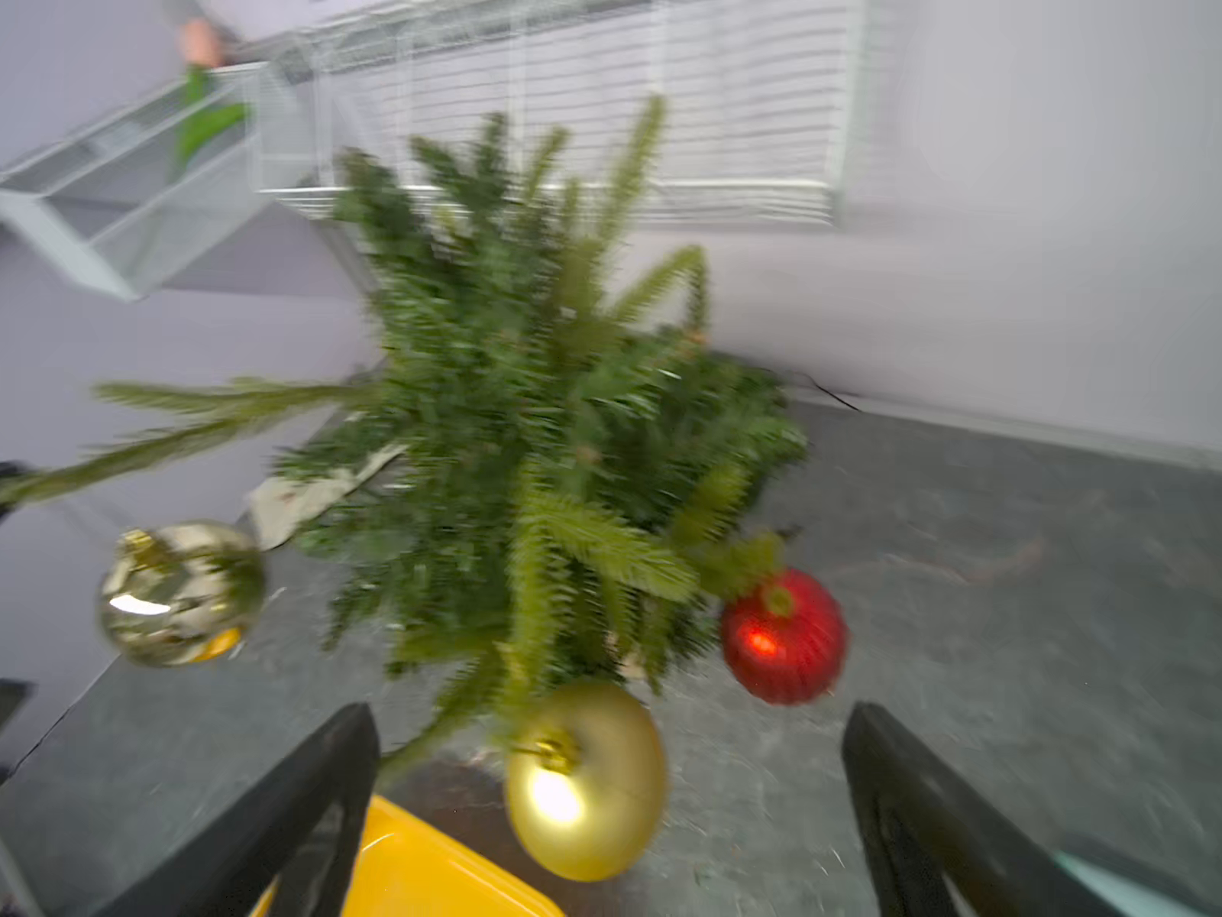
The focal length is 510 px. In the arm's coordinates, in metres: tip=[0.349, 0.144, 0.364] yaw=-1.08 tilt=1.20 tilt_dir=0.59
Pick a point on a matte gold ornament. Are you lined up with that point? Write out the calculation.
Matte gold ornament: at (589, 766)
Spot straight below the gripper: (736, 882)
Error right in the image ~ -0.027 m
Error up in the image ~ 0.012 m
Image right, in the arm's axes = (cos(yaw), sin(yaw)) = (cos(-1.08), sin(-1.08)) = (0.471, -0.882)
Image up, in the arm's axes = (-sin(yaw), cos(yaw)) = (0.882, 0.471)
Move = error right * image right + error up * image up = -0.027 * (0.471, -0.882) + 0.012 * (0.882, 0.471) = (-0.002, 0.029) m
Goal = tip + move = (0.349, 0.144) + (-0.002, 0.029) = (0.347, 0.173) m
Length of the move = sqrt((-0.002)**2 + 0.029**2) = 0.029 m
Lined up (within 0.02 m)? 0.029 >= 0.02, so no
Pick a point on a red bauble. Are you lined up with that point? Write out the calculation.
Red bauble: at (787, 638)
Spot straight below the gripper: (736, 882)
Error right in the image ~ 0.046 m
Error up in the image ~ 0.060 m
Image right, in the arm's axes = (cos(yaw), sin(yaw)) = (cos(-1.08), sin(-1.08)) = (0.471, -0.882)
Image up, in the arm's axes = (-sin(yaw), cos(yaw)) = (0.882, 0.471)
Move = error right * image right + error up * image up = 0.046 * (0.471, -0.882) + 0.060 * (0.882, 0.471) = (0.075, -0.012) m
Goal = tip + move = (0.349, 0.144) + (0.075, -0.012) = (0.424, 0.132) m
Length of the move = sqrt(0.075**2 + (-0.012)**2) = 0.076 m
Lined up (within 0.02 m)? 0.076 >= 0.02, so no
